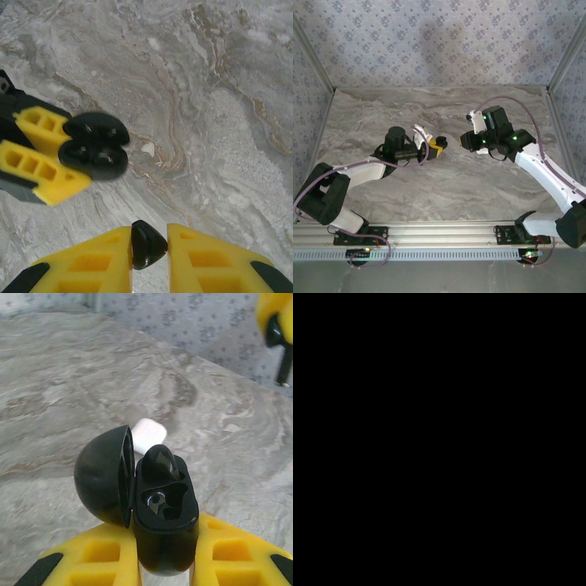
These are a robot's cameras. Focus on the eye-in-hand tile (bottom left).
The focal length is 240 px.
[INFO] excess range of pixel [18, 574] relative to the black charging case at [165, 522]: 134 mm
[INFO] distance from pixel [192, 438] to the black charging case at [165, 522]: 307 mm
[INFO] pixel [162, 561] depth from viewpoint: 70 mm
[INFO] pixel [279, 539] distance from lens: 272 mm
